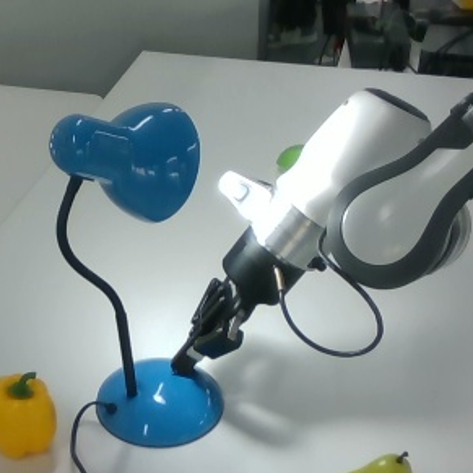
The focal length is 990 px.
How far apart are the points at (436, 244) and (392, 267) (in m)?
0.040
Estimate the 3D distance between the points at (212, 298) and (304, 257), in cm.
12.3
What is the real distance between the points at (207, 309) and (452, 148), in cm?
32.7
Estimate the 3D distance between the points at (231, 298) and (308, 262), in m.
0.089
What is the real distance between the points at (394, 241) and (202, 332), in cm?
27.1
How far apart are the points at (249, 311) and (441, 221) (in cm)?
23.9
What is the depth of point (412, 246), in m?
0.820
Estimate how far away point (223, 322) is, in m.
1.012
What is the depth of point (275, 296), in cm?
99.6
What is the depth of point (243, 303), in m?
0.994
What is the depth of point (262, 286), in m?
0.985
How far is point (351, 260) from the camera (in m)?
0.849
